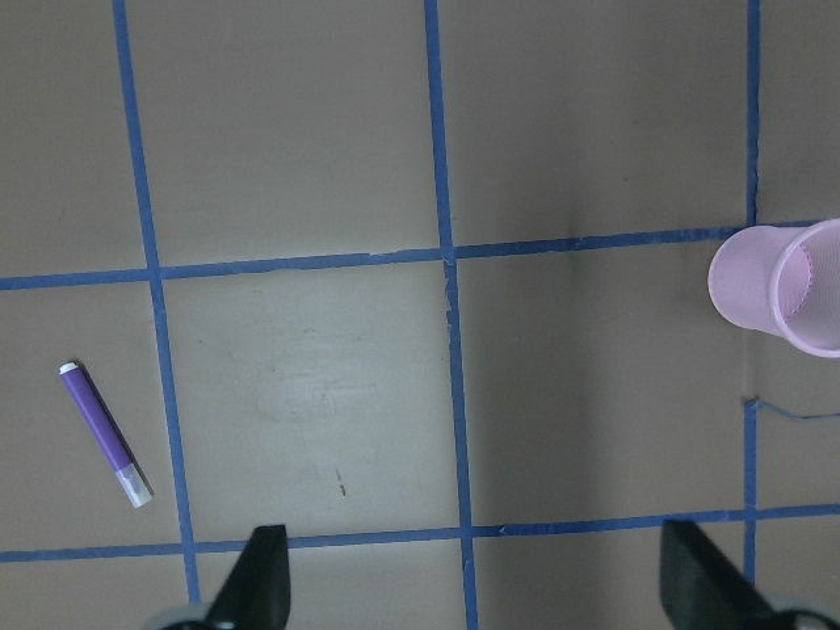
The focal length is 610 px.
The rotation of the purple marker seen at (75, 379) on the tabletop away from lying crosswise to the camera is 65°.
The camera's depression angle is 82°.
